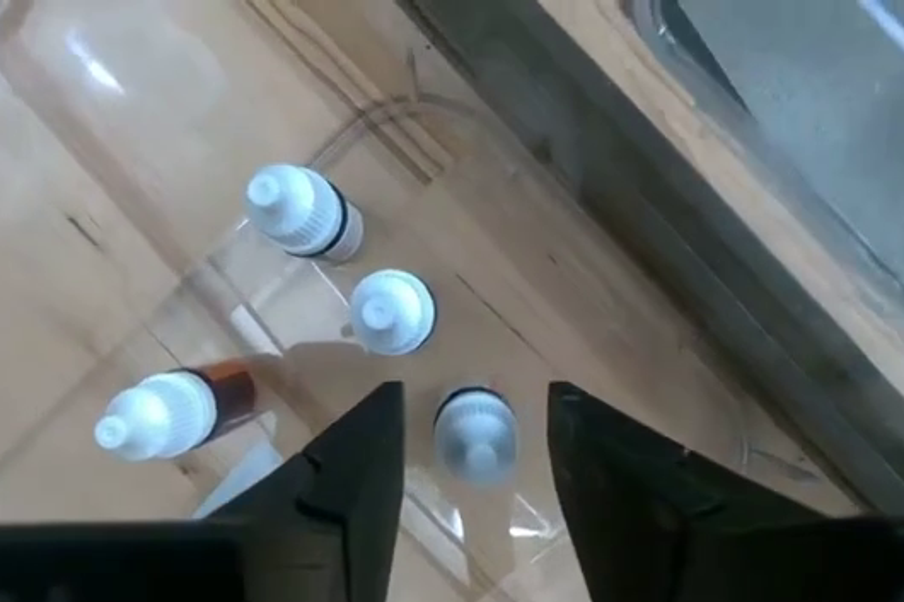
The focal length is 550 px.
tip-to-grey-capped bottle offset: Left by 0.2 centimeters / down by 0.1 centimeters / back by 0.8 centimeters.
